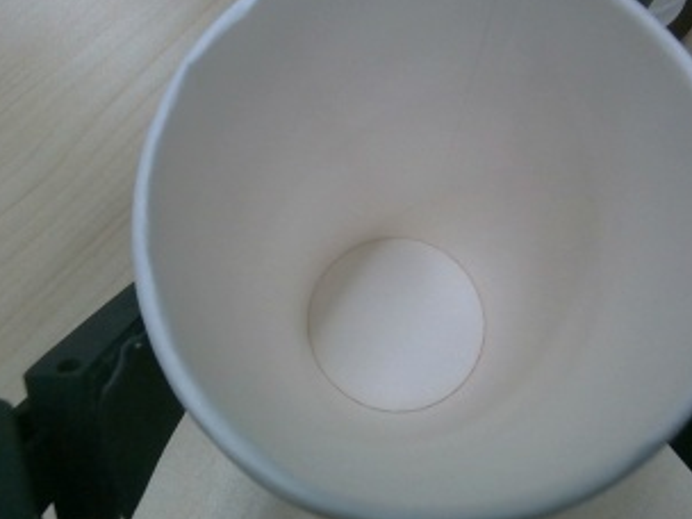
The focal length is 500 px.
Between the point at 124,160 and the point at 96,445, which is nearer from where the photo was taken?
the point at 96,445

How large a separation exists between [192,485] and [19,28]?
210 millimetres

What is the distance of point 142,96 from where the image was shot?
208 mm

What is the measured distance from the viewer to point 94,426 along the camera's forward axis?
63mm

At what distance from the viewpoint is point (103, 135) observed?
20.2 cm

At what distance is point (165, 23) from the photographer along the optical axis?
22.0cm

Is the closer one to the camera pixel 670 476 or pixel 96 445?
pixel 96 445

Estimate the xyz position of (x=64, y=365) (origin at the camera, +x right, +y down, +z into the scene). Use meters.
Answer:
(-0.036, 0.013, 0.064)

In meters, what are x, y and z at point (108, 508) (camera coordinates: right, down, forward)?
(-0.032, 0.033, 0.066)

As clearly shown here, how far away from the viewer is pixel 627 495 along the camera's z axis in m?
0.153

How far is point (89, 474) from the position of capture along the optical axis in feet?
0.212

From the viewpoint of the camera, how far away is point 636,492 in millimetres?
153

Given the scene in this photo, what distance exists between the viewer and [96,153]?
0.200 m

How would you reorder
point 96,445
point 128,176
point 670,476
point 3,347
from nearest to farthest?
point 96,445 < point 670,476 < point 3,347 < point 128,176

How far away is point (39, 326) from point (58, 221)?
4.0cm

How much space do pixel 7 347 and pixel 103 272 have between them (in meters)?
0.040

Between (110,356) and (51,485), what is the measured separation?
18 millimetres

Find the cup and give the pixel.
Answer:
(399, 326)
